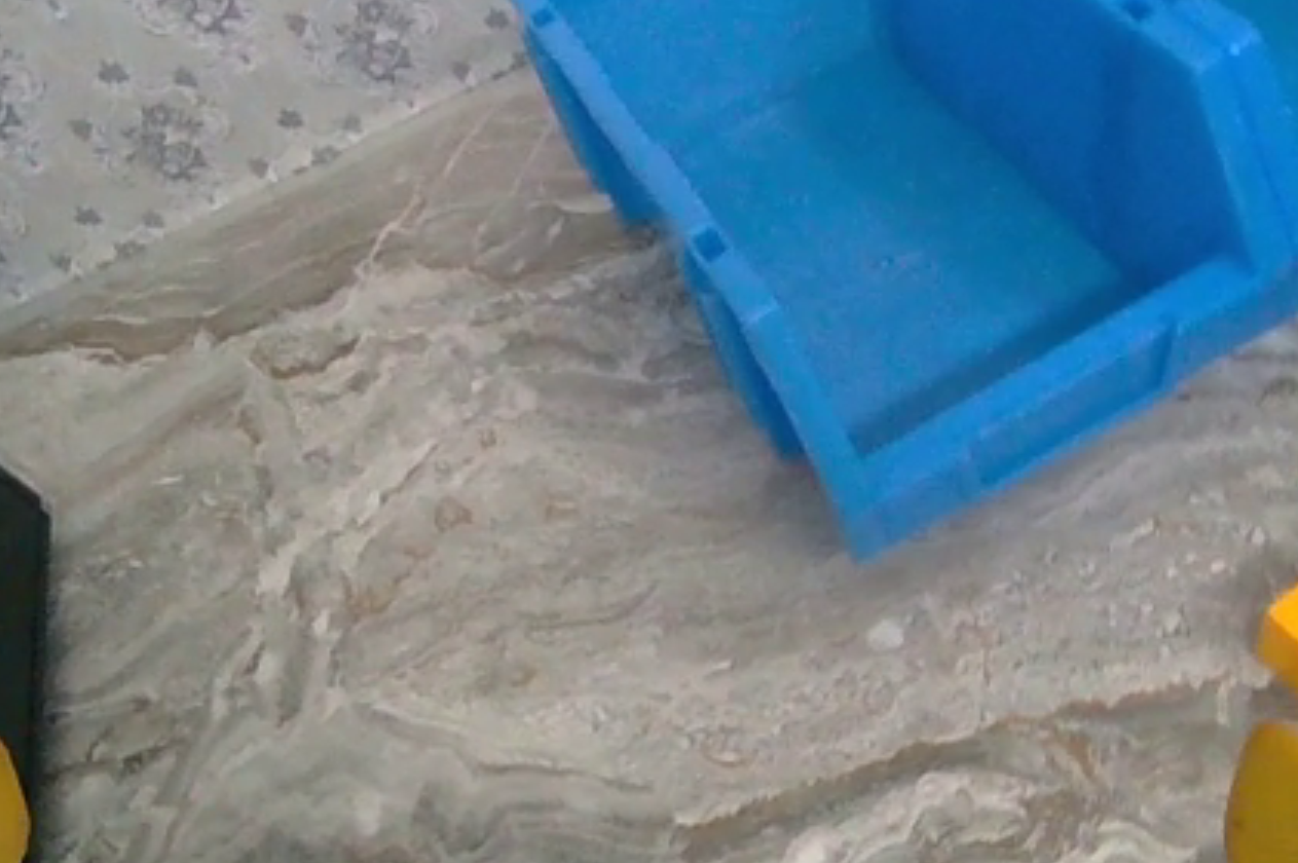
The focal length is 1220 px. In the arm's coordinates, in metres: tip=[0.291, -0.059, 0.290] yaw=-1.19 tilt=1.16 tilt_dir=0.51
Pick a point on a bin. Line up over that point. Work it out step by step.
Bin: at (957, 127)
Spot straight below the gripper: below the picture
Gap right in the picture ≈ 0.065 m
Gap up in the picture ≈ 0.346 m
Picture right, in the arm's axes = (cos(yaw), sin(yaw)) = (cos(-1.19), sin(-1.19)) = (0.372, -0.928)
Picture up, in the arm's axes = (-sin(yaw), cos(yaw)) = (0.928, 0.372)
Move = gap right · picture right + gap up · picture up = 0.065 · (0.372, -0.928) + 0.346 · (0.928, 0.372) = (0.345, 0.068) m
New position = tip + move = (0.291, -0.059) + (0.345, 0.068) = (0.636, 0.009) m
Distance to move = √(0.345² + 0.068²) = 0.352 m
Lined up already (within 0.02 m)? 0.352 ≥ 0.02, so no
